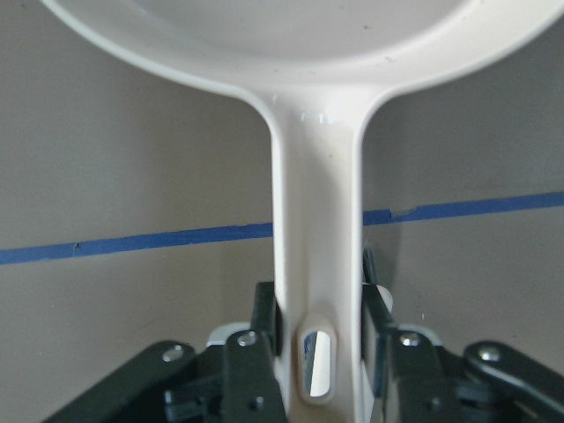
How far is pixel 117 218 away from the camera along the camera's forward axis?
0.233 meters

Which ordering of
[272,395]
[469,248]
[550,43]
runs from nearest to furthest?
1. [272,395]
2. [550,43]
3. [469,248]

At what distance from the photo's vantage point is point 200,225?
23.7 centimetres

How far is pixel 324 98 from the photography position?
15.0 cm

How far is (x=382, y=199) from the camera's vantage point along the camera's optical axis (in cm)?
24.1

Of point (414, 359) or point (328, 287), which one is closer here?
point (414, 359)

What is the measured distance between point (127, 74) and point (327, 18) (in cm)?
10.3

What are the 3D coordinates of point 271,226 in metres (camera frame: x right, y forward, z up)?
(-0.008, 0.240, -0.009)

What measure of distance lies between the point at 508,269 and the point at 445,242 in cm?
4.9

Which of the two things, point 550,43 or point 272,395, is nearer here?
point 272,395

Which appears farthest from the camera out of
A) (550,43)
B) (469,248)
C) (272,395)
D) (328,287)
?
(469,248)

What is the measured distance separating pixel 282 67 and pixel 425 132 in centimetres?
9.8

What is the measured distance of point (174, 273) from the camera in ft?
0.809

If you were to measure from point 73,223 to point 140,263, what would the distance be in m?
0.043

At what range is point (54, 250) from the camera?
236 millimetres

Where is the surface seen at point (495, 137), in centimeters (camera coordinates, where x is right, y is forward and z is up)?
(12.1, 23.4, 4.2)

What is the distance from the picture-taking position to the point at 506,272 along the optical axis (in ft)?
0.864

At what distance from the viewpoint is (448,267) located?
0.259m

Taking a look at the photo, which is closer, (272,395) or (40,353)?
(272,395)

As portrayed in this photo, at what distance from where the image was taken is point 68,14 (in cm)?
16.1

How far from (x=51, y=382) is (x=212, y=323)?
115 millimetres

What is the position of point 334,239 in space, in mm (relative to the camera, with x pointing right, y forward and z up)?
(17, 141, -10)

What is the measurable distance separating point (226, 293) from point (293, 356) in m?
0.117
